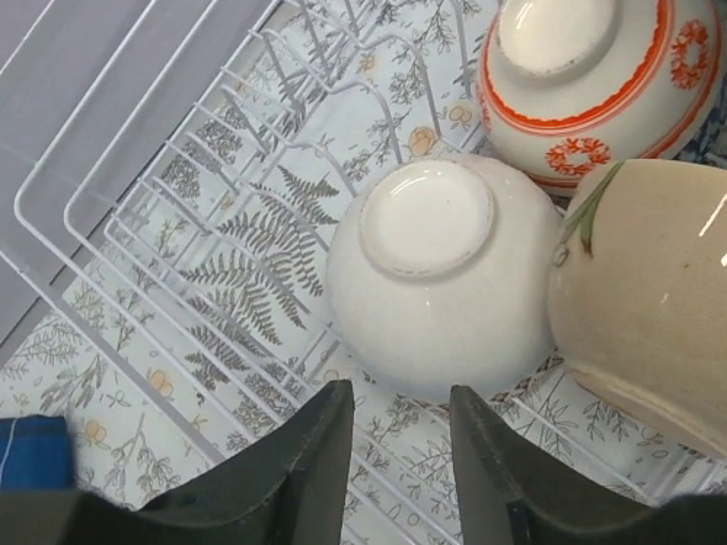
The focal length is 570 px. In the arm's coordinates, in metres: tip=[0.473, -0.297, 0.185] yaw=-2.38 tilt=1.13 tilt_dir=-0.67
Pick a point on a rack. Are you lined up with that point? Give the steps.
Rack: pixel (347, 82)
Where the gripper would land if it went straight down: (489, 431)
Error right in the picture ≈ -0.083 m
Error up in the picture ≈ 0.220 m
Picture right, in the arm's axes = (cos(yaw), sin(yaw)) = (cos(-2.38), sin(-2.38)) = (-0.724, -0.690)
Picture up, in the arm's axes = (-sin(yaw), cos(yaw)) = (0.690, -0.724)
Move = error right · picture right + error up · picture up = -0.083 · (-0.724, -0.690) + 0.220 · (0.690, -0.724) = (0.212, -0.102) m
New position = tip + move = (0.473, -0.297) + (0.212, -0.102) = (0.685, -0.399) m
Distance to move = √(0.212² + (-0.102)²) = 0.235 m
Lined up (within 0.02 m)? 0.235 ≥ 0.02, so no
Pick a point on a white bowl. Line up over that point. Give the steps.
White bowl: pixel (437, 267)
Where the gripper would land if it went straight down: (489, 431)
Error right in the picture ≈ -0.003 m
Error up in the picture ≈ 0.056 m
Picture right, in the arm's axes = (cos(yaw), sin(yaw)) = (cos(-2.38), sin(-2.38)) = (-0.724, -0.690)
Picture up, in the arm's axes = (-sin(yaw), cos(yaw)) = (0.690, -0.724)
Move = error right · picture right + error up · picture up = -0.003 · (-0.724, -0.690) + 0.056 · (0.690, -0.724) = (0.041, -0.038) m
New position = tip + move = (0.473, -0.297) + (0.041, -0.038) = (0.514, -0.335) m
Distance to move = √(0.041² + (-0.038)²) = 0.056 m
Lined up to begin with (within 0.02 m)? 0.056 ≥ 0.02, so no
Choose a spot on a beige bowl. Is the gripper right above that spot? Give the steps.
Beige bowl: pixel (705, 315)
Where the gripper would land if it went straight down: (489, 431)
Error right in the picture ≈ 0.079 m
Error up in the picture ≈ 0.022 m
Picture right, in the arm's axes = (cos(yaw), sin(yaw)) = (cos(-2.38), sin(-2.38)) = (-0.724, -0.690)
Picture up, in the arm's axes = (-sin(yaw), cos(yaw)) = (0.690, -0.724)
Move = error right · picture right + error up · picture up = 0.079 · (-0.724, -0.690) + 0.022 · (0.690, -0.724) = (-0.042, -0.070) m
New position = tip + move = (0.473, -0.297) + (-0.042, -0.070) = (0.431, -0.367) m
Distance to move = √((-0.042)² + (-0.070)²) = 0.082 m
Lined up (within 0.02 m)? 0.082 ≥ 0.02, so no
